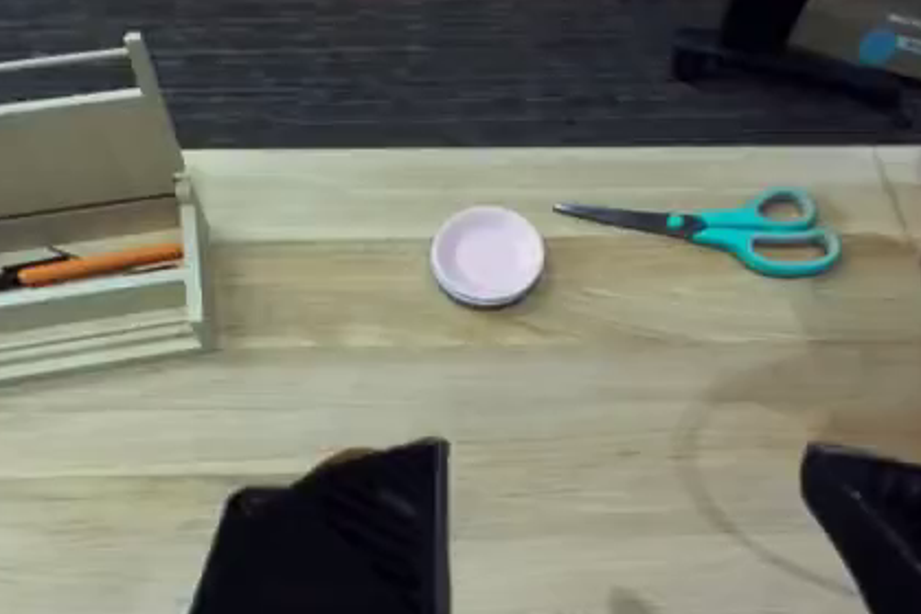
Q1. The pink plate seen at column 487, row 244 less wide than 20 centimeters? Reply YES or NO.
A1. YES.

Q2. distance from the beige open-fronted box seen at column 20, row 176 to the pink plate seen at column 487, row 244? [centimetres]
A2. 31.9 centimeters.

